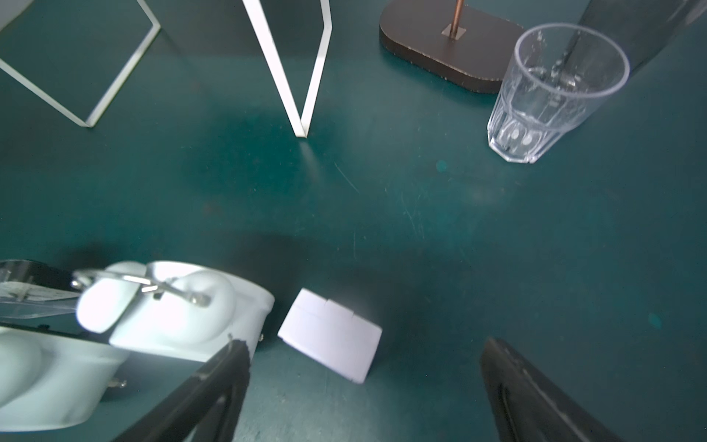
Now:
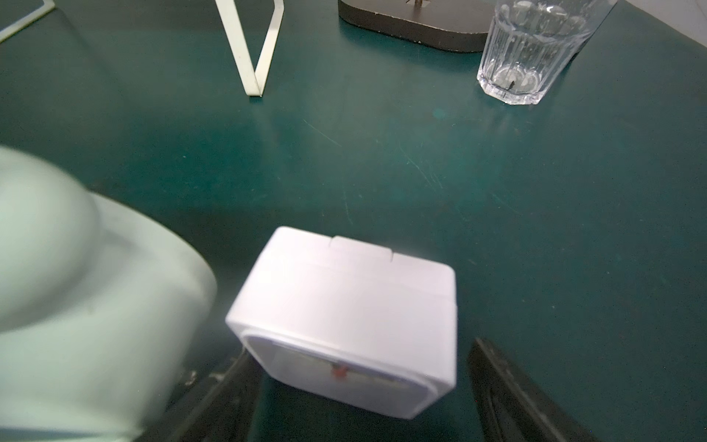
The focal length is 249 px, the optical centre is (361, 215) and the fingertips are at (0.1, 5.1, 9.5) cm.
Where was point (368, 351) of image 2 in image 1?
[332, 363]
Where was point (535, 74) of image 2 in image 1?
[531, 142]
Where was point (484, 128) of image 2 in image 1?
[475, 185]
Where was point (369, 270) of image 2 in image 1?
[340, 322]
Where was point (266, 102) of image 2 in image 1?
[309, 143]
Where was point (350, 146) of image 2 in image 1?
[365, 192]
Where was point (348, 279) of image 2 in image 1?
[330, 326]
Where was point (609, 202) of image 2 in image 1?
[552, 270]
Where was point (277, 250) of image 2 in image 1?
[299, 304]
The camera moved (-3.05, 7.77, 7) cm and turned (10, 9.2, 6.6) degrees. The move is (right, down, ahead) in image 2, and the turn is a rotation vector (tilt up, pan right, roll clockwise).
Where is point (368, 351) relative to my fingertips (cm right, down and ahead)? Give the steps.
Same point in image 1: (332, 363)
Lens distortion: small, but non-square pixels can throw off triangulation
Depth by eye ≈ 6.6 cm
Right of the camera ≈ 0.2 cm
Down from the camera ≈ 3.4 cm
From the fingertips = (right, down, depth) - fingertips = (0.2, 3.4, 6.6) - (0.1, 5.1, 9.5) = (0.1, -1.7, -2.9) cm
If I closed now, would that point be between the fingertips? no
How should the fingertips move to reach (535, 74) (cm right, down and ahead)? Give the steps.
Same point in image 1: (531, 142)
Lens distortion: small
Corrected for the turn = (531, 142) rotated by (-10, -9.2, -6.6) degrees = (467, 177)
Disparity in y = 177 - 74 = 103 px
Pixels from centre = 177 - 215 = -38 px
Depth = (focal length × move down - pixels from centre × move ahead) / disparity = (249 × 7.77 - (-38) × 7) / 103 = (1934.73 - (-266)) / 103 = 2200.73 / 103 = 21.4 cm
Right of the camera ≈ 14.9 cm
Down from the camera ≈ -11.3 cm
From the fingertips = (right, down, depth) - fingertips = (14.9, -11.3, 21.4) - (0.1, 5.1, 9.5) = (14.8, -16.4, 11.9) cm
If I closed now, would that point be between the fingertips? no
